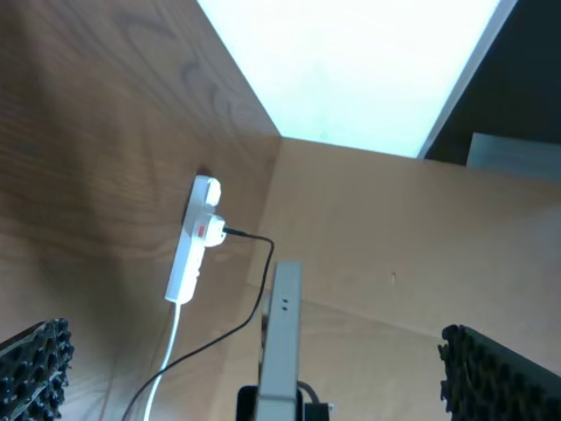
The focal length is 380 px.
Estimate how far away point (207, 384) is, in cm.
90.8
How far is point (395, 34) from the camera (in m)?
0.475
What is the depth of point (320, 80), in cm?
65.3
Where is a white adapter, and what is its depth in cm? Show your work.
Location: (201, 233)
Endpoints: (186, 302), (216, 179)
Size in the image = sqrt((216 - 186)**2 + (302 - 179)**2) = 127 px
Physical size ~ 20.9 cm
Depth = focal length * physical size / size in the image = 380 * 20.9 / 127 = 62.5 cm
